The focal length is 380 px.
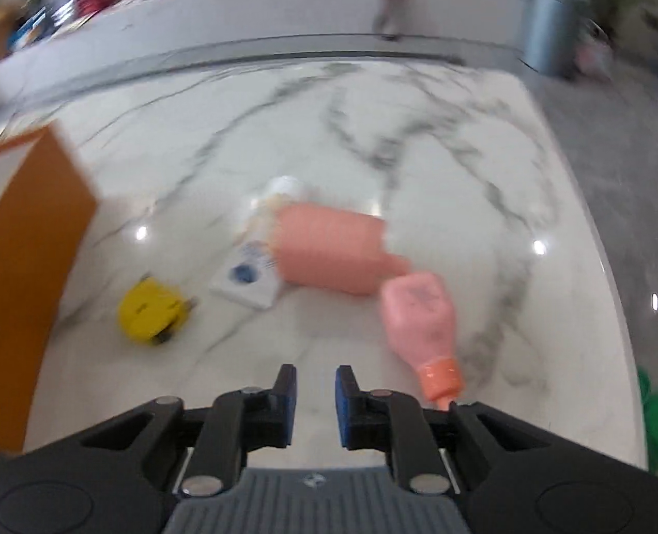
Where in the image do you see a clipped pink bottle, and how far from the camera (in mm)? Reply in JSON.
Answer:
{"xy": [419, 314], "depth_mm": 222}

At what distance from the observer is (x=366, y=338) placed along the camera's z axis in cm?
25.5

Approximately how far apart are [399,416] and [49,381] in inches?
11.60

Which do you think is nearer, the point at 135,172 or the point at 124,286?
the point at 124,286

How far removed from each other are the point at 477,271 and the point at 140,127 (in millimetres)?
426

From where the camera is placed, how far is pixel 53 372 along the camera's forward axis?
249mm

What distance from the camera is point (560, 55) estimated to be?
1.165 meters

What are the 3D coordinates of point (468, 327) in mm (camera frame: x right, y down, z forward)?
(97, 41, 254)

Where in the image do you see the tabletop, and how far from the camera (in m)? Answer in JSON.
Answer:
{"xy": [231, 141], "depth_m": 0.390}

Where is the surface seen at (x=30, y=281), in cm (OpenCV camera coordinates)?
(-25.0, 1.0, 25.5)

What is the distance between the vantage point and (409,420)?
85 mm

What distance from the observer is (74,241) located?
1.042ft

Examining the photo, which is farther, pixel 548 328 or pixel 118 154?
pixel 118 154

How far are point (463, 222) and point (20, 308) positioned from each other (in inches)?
14.73

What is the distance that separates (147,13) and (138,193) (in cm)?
160.4

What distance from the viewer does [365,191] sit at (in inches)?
13.09

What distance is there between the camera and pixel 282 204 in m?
0.295

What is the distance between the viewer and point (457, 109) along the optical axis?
1.330ft

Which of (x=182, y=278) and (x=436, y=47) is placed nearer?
(x=182, y=278)
